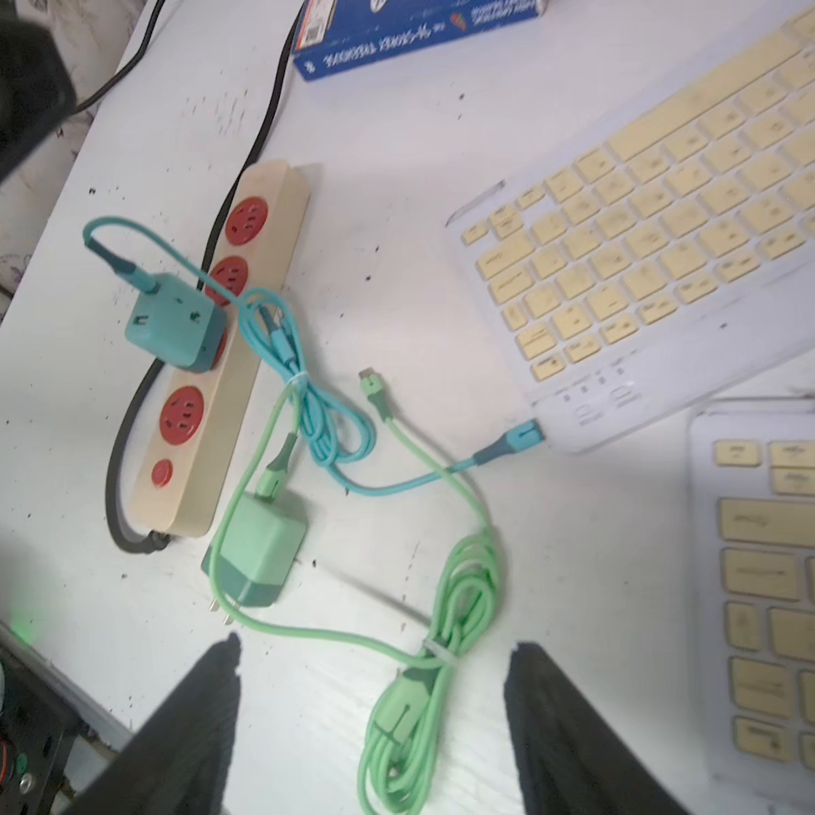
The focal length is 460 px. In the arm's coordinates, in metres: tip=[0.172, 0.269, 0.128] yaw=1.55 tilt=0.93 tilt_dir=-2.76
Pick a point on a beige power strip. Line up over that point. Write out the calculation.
Beige power strip: pixel (189, 454)
Going straight down, the gripper lands at: (500, 630)
Gap right in the picture ≈ -0.171 m
Gap up in the picture ≈ 0.086 m
Picture right, in the arm's axes = (cos(yaw), sin(yaw)) = (cos(1.55), sin(1.55)) = (0.021, 1.000)
Picture up, in the arm's axes = (-sin(yaw), cos(yaw)) = (-1.000, 0.021)
Move = gap right * picture right + gap up * picture up = -0.171 * (0.021, 1.000) + 0.086 * (-1.000, 0.021) = (-0.090, -0.169) m
Goal = tip + move = (0.172, 0.269) + (-0.090, -0.169) = (0.082, 0.100) m
Distance to move = sqrt((-0.090)^2 + (-0.169)^2) = 0.191 m
Lined up before the move (within 0.02 m)? 0.191 >= 0.02, so no
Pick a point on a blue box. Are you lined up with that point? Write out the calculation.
Blue box: pixel (352, 32)
Going straight down, the gripper lands at: (500, 630)
Gap right in the picture ≈ -0.069 m
Gap up in the picture ≈ 0.387 m
Picture right, in the arm's axes = (cos(yaw), sin(yaw)) = (cos(1.55), sin(1.55)) = (0.021, 1.000)
Picture up, in the arm's axes = (-sin(yaw), cos(yaw)) = (-1.000, 0.021)
Move = gap right * picture right + gap up * picture up = -0.069 * (0.021, 1.000) + 0.387 * (-1.000, 0.021) = (-0.388, -0.061) m
Goal = tip + move = (0.172, 0.269) + (-0.388, -0.061) = (-0.216, 0.208) m
Distance to move = sqrt((-0.388)^2 + (-0.061)^2) = 0.393 m
Lined up (within 0.02 m)? 0.393 >= 0.02, so no
